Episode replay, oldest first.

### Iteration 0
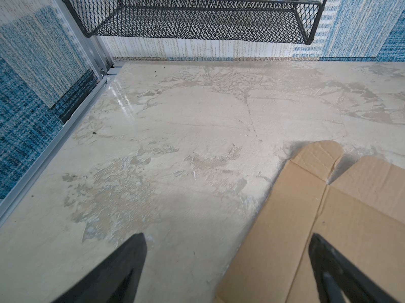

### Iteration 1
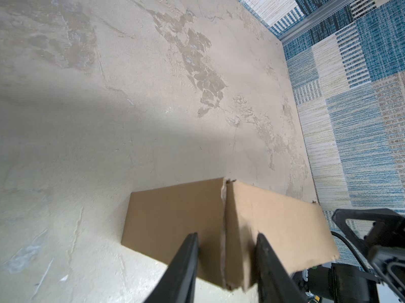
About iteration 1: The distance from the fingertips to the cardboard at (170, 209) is 2 inches.
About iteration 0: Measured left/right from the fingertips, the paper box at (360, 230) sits 5 inches right.
